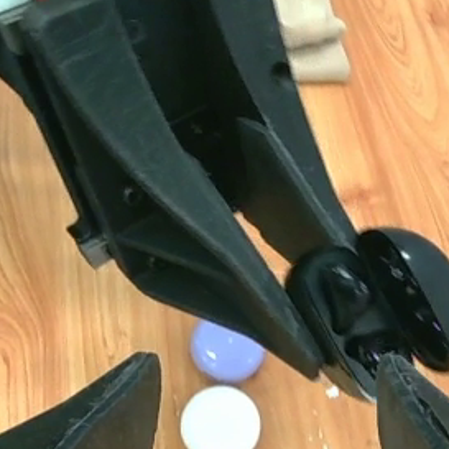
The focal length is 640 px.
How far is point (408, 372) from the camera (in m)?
0.131
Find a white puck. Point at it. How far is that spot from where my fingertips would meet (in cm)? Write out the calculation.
Where the fingertips would meet: pixel (266, 371), depth: about 14.9 cm
White puck: pixel (221, 415), depth: about 39.7 cm
Forward = object depth - fingertip depth = 39.7 - 14.9 = 24.8 cm
Right of the fingertips: about -3.9 cm
Down from the fingertips: about 6.0 cm
Straight-line distance = sqrt(forward^2 + right^2 + down^2) = sqrt(24.8^2 + (-3.9)^2 + 6.0^2) = 25.8 cm
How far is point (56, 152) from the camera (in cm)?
20.2
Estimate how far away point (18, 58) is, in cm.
17.5
